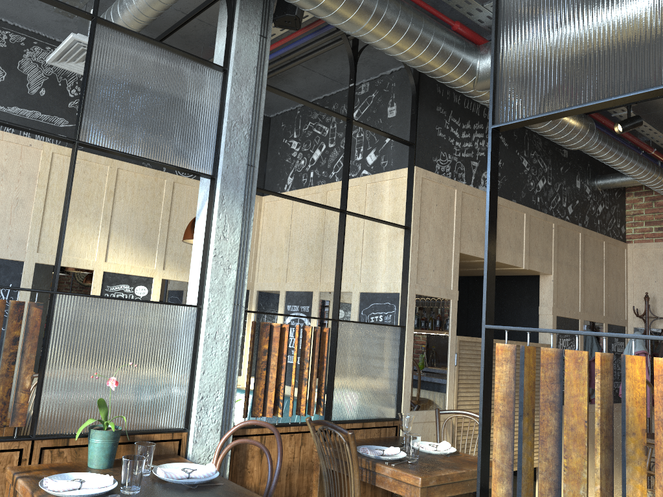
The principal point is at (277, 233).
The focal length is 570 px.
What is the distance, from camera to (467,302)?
679 cm

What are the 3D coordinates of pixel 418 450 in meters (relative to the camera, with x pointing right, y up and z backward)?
(0.75, -1.15, -3.04)

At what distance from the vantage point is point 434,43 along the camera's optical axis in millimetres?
3151

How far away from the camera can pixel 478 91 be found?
3.54 m

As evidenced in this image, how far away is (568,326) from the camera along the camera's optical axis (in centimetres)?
516

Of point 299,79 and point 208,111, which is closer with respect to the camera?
point 208,111

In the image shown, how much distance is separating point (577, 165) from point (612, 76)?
4.32 m

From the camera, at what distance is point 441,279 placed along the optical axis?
159 inches

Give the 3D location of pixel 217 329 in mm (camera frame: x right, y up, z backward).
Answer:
(-298, -478, -2843)

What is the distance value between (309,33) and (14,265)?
8.46 feet

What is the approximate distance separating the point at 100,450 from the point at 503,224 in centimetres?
354

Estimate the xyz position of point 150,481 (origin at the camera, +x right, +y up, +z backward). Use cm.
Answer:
(-49, -96, -222)

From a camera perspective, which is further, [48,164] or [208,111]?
[48,164]

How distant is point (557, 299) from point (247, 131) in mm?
3526

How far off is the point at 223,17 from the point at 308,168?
192 centimetres

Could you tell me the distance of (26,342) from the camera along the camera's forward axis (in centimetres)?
234

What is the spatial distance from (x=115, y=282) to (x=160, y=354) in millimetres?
1833

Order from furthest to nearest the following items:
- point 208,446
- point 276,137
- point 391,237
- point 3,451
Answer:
point 276,137 > point 391,237 > point 208,446 > point 3,451

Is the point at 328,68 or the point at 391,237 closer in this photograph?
the point at 391,237

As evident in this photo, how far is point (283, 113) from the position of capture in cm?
533

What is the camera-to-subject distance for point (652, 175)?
5130 millimetres

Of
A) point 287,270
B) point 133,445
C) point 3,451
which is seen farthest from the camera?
point 287,270

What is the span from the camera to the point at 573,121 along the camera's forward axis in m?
4.12
